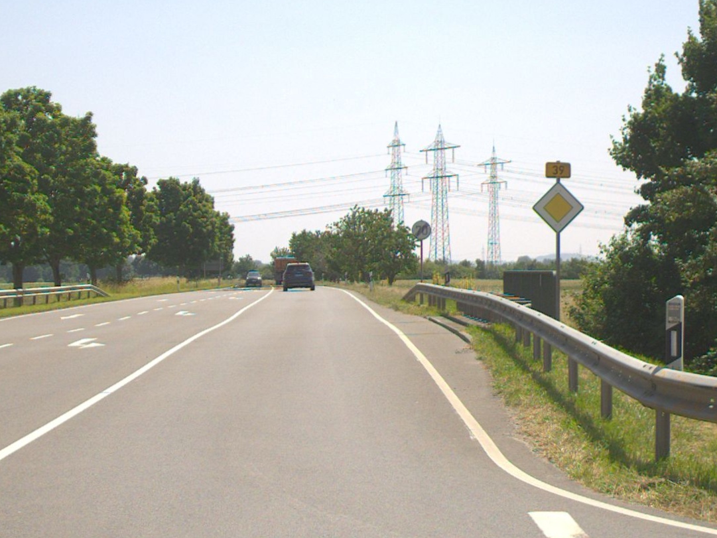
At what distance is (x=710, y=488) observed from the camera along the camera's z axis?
1467 cm

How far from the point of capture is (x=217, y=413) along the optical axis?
22542 millimetres

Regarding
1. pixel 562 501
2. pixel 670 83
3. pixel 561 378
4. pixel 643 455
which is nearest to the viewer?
pixel 562 501

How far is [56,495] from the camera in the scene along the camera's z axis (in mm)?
15129

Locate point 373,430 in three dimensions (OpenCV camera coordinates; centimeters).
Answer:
(13, 147, 2073)

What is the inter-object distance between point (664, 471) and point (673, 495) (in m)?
1.13

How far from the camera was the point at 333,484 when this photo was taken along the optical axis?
16.0m

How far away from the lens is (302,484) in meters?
15.9

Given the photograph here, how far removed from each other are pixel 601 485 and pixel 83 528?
13.9 feet

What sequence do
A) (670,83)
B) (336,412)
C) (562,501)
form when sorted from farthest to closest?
(670,83), (336,412), (562,501)

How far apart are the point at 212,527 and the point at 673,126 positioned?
4373 cm

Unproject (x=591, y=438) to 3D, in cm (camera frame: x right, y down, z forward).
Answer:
(191, 138, 1867)

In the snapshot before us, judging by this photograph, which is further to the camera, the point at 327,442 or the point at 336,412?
the point at 336,412

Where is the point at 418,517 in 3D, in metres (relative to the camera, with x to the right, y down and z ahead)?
(0.37, 1.52, 14.06)

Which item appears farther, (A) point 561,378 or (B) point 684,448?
(A) point 561,378

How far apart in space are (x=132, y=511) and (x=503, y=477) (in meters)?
3.36

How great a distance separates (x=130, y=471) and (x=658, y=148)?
1604 inches

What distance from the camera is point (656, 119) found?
2207 inches

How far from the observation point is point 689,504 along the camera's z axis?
14.4 m

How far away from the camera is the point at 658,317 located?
56.4 m

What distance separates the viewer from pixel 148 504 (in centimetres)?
1452

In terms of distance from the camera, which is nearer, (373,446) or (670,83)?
(373,446)

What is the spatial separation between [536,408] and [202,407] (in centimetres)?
347
